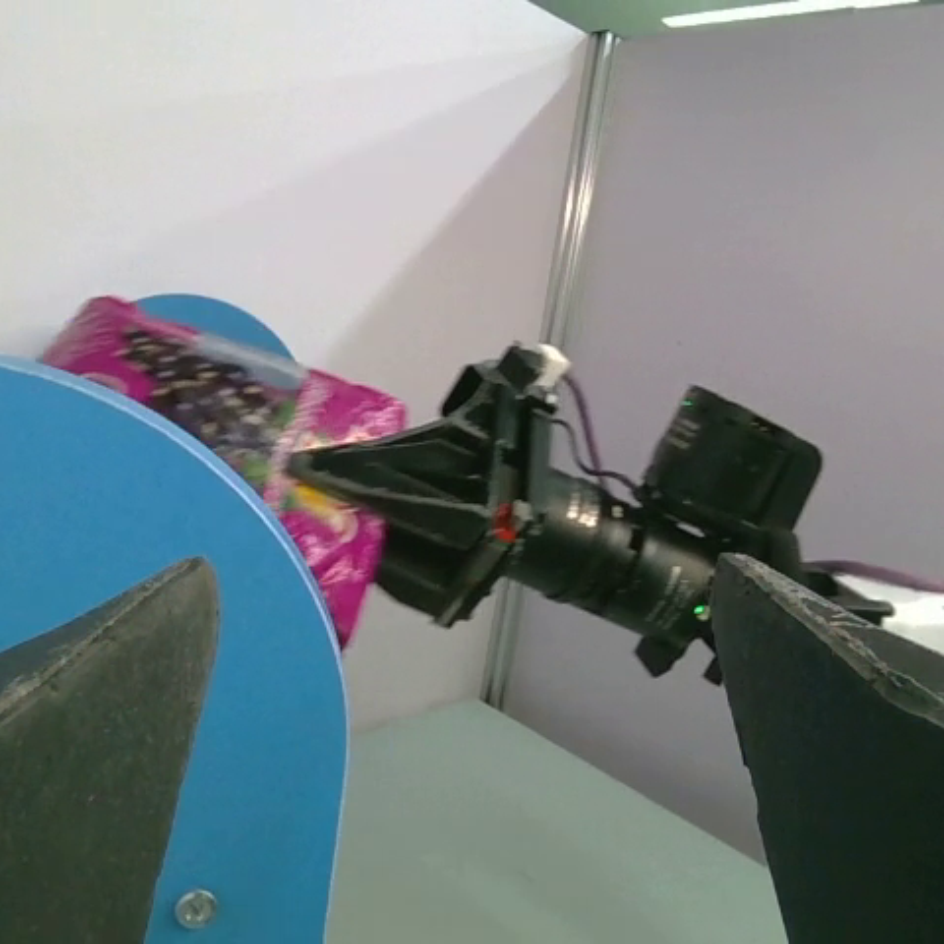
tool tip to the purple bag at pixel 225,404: 20.8 centimetres.
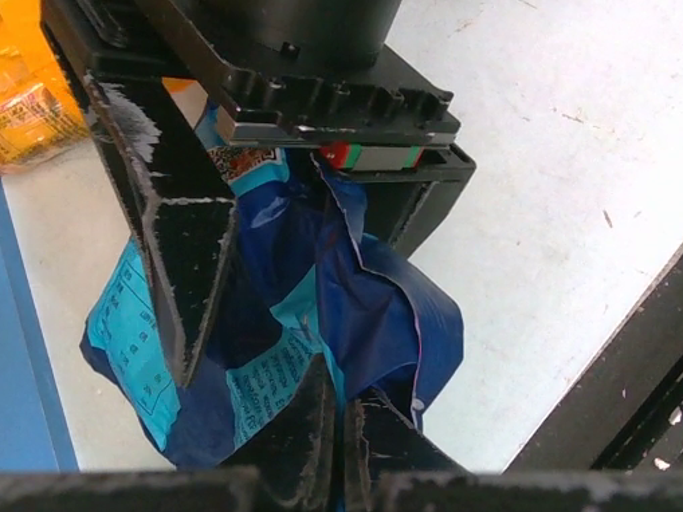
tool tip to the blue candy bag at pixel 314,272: 2.9 centimetres.
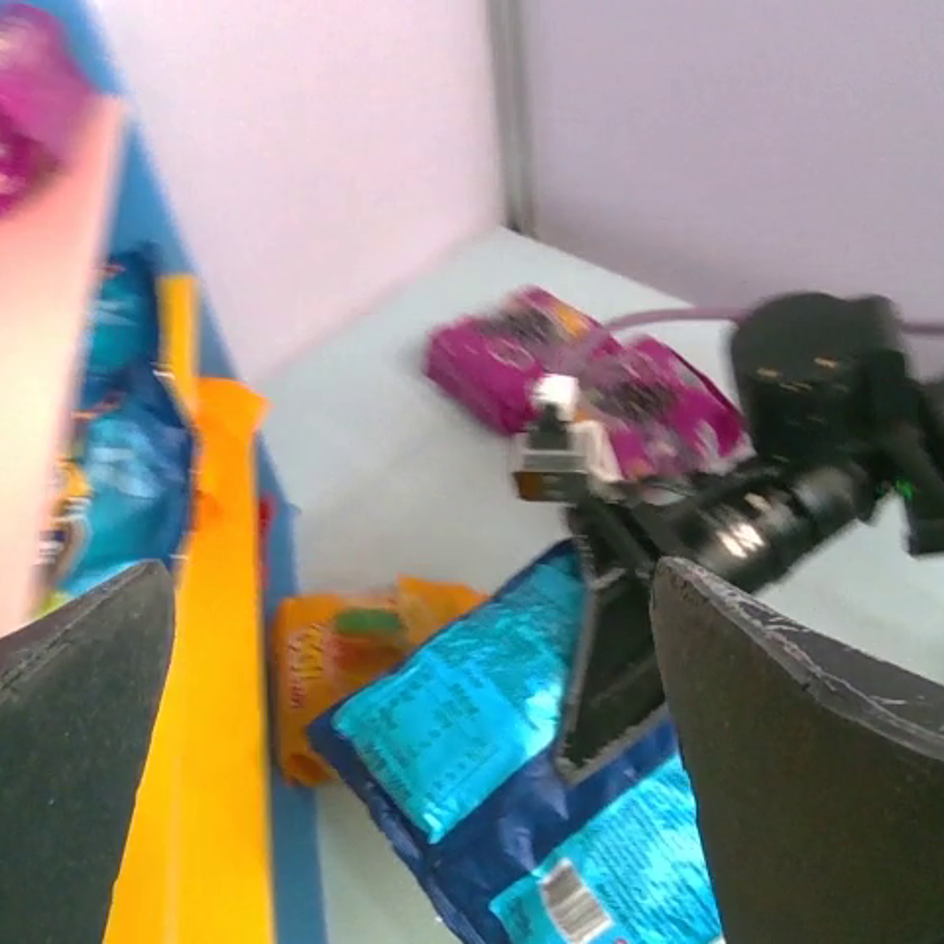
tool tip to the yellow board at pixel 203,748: 37.8 centimetres.
